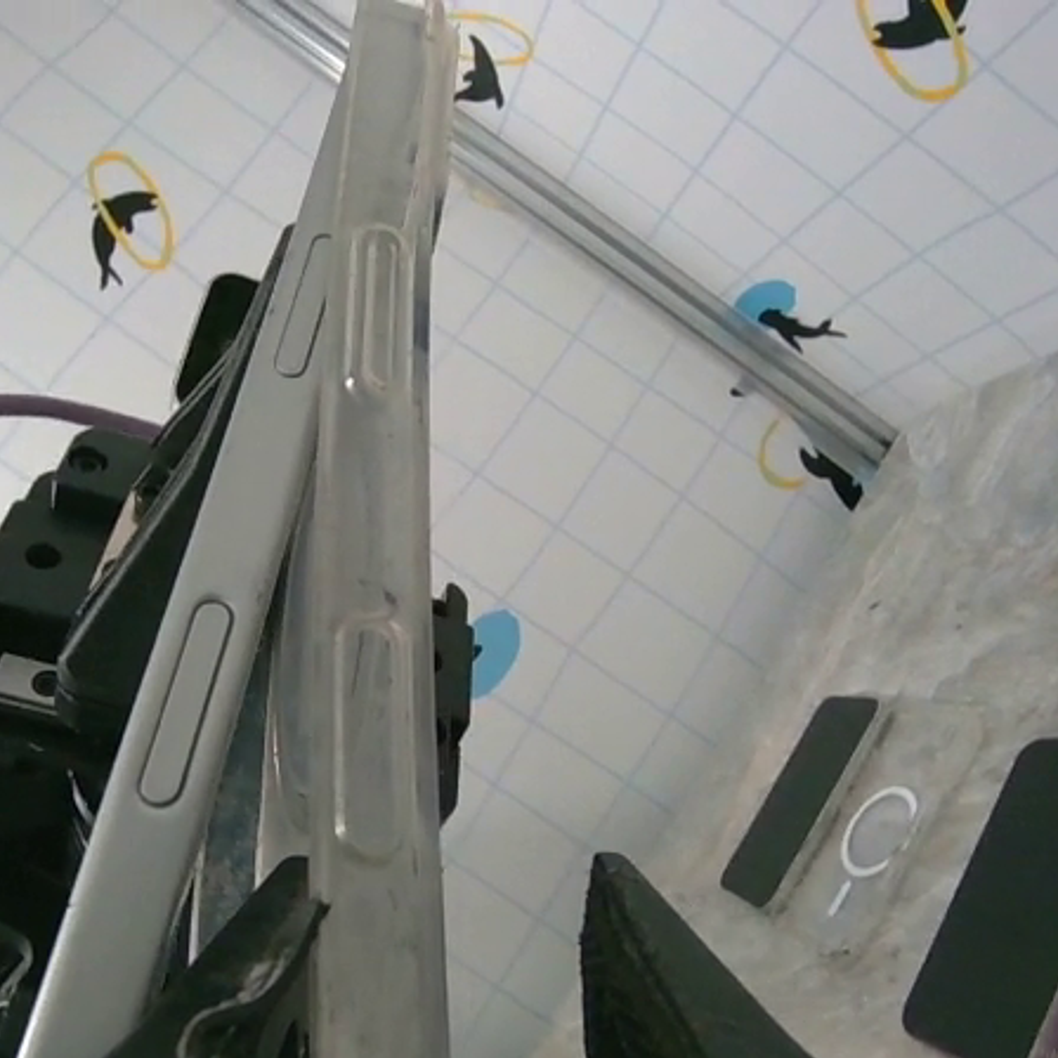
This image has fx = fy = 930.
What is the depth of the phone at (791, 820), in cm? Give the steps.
Actual size ~ 14.3 cm
Edges: (747, 899), (862, 698)
Size in pixels = sqrt((862 - 747)**2 + (899 - 698)**2) = 232 px
Distance from the camera = focal length * actual size / size in pixels = 930 * 14.3 / 232 = 57.3 cm
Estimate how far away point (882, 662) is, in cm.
60.0
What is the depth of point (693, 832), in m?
0.686
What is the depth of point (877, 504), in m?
0.760
